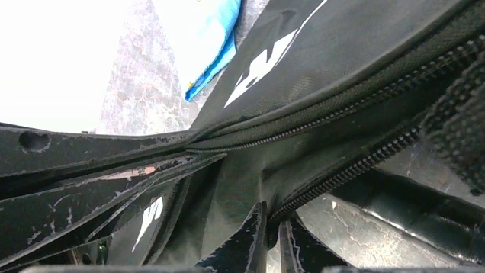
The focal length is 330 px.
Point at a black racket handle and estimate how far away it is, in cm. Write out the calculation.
Location: (482, 235)
Opposite edges: (462, 260), (484, 208)
Size in pixels = sqrt((484 - 462)^2 + (260 - 208)^2) = 56 px
Real size ≈ 2.2 cm
Distance = focal length * real size / size in pixels = 330 * 2.2 / 56 = 13.0 cm
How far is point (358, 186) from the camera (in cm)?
15.9
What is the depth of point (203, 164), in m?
0.160
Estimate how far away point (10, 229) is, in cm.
10.5
